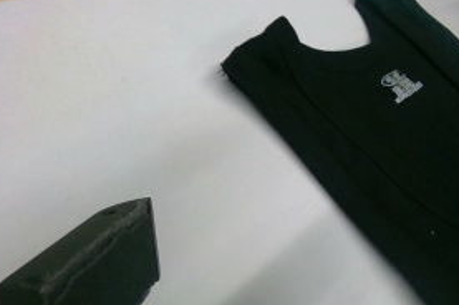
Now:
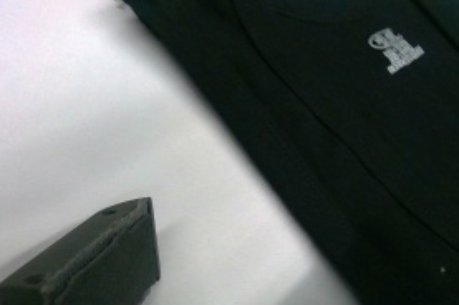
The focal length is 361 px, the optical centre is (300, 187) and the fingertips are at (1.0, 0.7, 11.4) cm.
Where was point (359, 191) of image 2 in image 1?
[375, 183]
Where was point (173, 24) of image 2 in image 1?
[253, 82]
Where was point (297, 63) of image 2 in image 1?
[331, 101]
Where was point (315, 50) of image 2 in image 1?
[343, 91]
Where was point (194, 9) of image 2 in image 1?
[264, 71]
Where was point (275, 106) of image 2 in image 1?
[319, 131]
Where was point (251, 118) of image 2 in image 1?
[304, 139]
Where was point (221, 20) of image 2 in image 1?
[281, 77]
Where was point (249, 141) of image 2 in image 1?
[304, 154]
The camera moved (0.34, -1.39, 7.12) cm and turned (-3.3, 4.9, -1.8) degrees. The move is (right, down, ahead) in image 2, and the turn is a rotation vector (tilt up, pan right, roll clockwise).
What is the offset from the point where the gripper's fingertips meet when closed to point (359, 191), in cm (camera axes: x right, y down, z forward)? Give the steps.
Match in image 1: (375, 183)
Lens distortion: small
With the camera's turn undone = (375, 183) rotated by (3.3, -4.9, 1.8) degrees = (344, 164)
Parallax in y = 164 − 191 = -27 px
Pixels from centre = 164 − 187 = -23 px
Depth = (focal length × move down − pixels from centre × move ahead) ÷ parallax = (361 × (-1.39) − (-23) × 7.12) ÷ (-27) = (-501.79 − (-163.76)) ÷ (-27) = -338.03 ÷ (-27) = 12.5 cm
Right of the camera = (x − centre x) × depth ÷ focal length = (359 − 300) × 12.5 ÷ 361 = 2.0 cm
Down from the camera = (y − centre y) × depth ÷ focal length = (191 − 187) × 12.5 ÷ 361 = 0.1 cm
From the fingertips = (right, down, depth) − fingertips = (2.0, 0.1, 12.5) − (1.0, 0.7, 11.4) = (1.0, -0.6, 1.1) cm
Between the fingers? maybe
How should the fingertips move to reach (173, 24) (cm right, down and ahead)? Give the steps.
Match in image 1: (253, 82)
Lens distortion: small
With the camera's turn undone = (253, 82) rotated by (3.3, -4.9, 1.8) degrees = (224, 55)
Parallax in x = 224 − 173 = 51 px
Pixels from centre = 224 − 300 = -76 px
Depth = (focal length × move right − pixels from centre × move ahead) ÷ parallax = (361 × 0.34 − (-76) × 7.12) ÷ 51 = (122.74 − (-541.12)) ÷ 51 = 663.86 ÷ 51 = 13.0 cm
Right of the camera = (x − centre x) × depth ÷ focal length = (173 − 300) × 13.0 ÷ 361 = -4.6 cm
Down from the camera = (y − centre y) × depth ÷ focal length = (24 − 187) × 13.0 ÷ 361 = -5.9 cm
From the fingertips = (right, down, depth) − fingertips = (-4.6, -5.9, 13.0) − (1.0, 0.7, 11.4) = (-5.6, -6.6, 1.6) cm
Between the fingers? no
